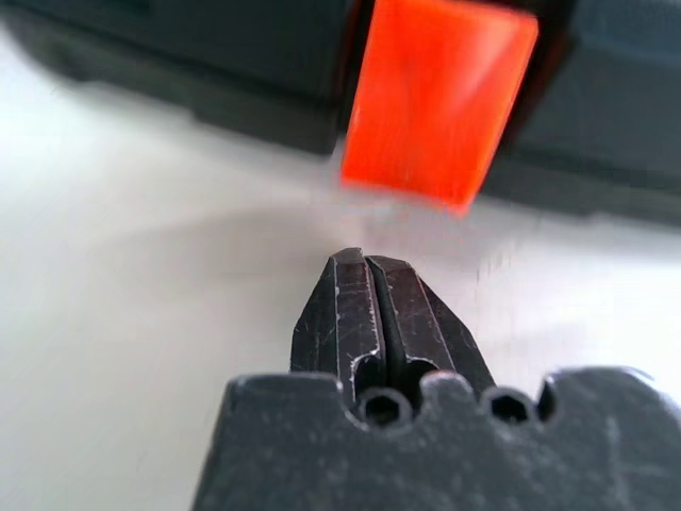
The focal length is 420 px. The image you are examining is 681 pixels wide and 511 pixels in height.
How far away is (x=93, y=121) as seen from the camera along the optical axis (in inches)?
4.63

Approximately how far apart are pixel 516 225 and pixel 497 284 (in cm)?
2.0

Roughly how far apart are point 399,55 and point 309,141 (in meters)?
0.042

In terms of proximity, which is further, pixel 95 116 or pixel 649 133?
pixel 95 116

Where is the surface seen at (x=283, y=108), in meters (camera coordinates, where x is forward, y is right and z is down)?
(0.096, -0.012, -0.033)

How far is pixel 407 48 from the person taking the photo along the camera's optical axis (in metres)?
0.069

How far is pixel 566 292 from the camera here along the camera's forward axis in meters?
0.114

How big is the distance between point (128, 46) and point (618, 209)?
0.124 m

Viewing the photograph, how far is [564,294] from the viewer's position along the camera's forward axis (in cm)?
11.4

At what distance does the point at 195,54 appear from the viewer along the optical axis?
8.8cm

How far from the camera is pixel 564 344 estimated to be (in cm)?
10.9

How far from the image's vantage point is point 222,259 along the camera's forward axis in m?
0.106

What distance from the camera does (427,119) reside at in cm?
7.5

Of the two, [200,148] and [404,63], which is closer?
[404,63]

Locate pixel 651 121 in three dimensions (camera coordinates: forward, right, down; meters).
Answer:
(0.080, 0.060, -0.025)

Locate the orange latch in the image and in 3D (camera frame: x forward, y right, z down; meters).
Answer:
(435, 100), at (0.073, 0.017, -0.026)

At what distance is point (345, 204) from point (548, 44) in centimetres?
5.9
